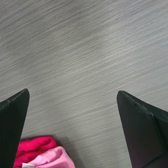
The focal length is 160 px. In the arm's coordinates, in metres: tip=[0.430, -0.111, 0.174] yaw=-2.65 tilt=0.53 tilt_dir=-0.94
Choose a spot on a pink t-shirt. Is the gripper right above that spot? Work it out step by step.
Pink t-shirt: pixel (48, 158)
Spot straight below the gripper: (82, 54)
Gap right in the picture ≈ -0.074 m
Gap up in the picture ≈ -0.237 m
Picture right, in the arm's axes = (cos(yaw), sin(yaw)) = (cos(-2.65), sin(-2.65)) = (-0.882, -0.472)
Picture up, in the arm's axes = (-sin(yaw), cos(yaw)) = (0.472, -0.882)
Move = gap right × picture right + gap up × picture up = -0.074 × (-0.882, -0.472) + (-0.237) × (0.472, -0.882) = (-0.047, 0.244) m
Goal = tip + move = (0.430, -0.111) + (-0.047, 0.244) = (0.383, 0.133) m
Length of the move = √((-0.047)² + 0.244²) = 0.248 m
Lined up (within 0.02 m)? 0.248 ≥ 0.02, so no
